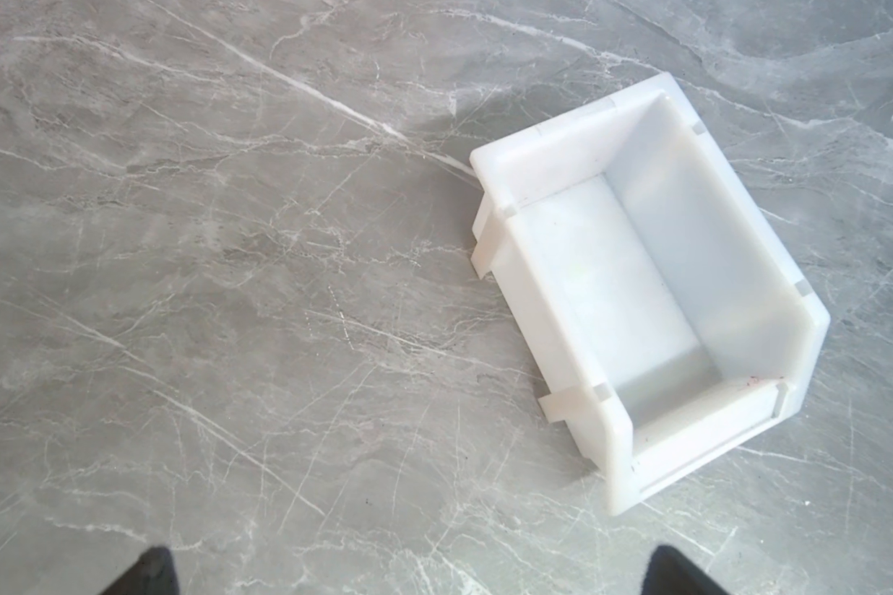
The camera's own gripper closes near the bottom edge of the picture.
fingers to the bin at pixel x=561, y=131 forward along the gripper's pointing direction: 19.5 cm
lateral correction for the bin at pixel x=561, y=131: right
